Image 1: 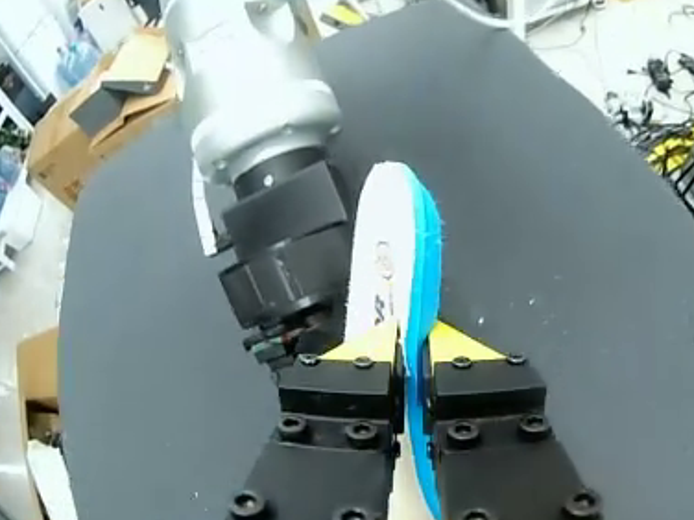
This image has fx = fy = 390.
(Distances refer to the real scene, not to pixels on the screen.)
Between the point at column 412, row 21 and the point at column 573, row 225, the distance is three hundred forty-six millimetres.
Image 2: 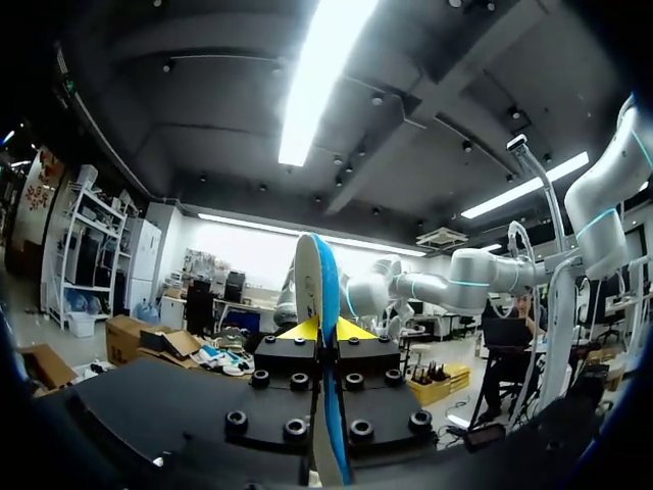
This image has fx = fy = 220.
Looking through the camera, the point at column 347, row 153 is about three thousand two hundred ninety-three millimetres away.
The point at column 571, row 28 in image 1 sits one thousand three hundred one millimetres from the camera.
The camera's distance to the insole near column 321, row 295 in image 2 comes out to one hundred six millimetres.
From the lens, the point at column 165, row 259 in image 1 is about three hundred ninety-six millimetres away.
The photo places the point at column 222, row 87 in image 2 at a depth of one thousand nine hundred eighty-five millimetres.
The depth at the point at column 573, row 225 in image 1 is two hundred sixty-two millimetres.
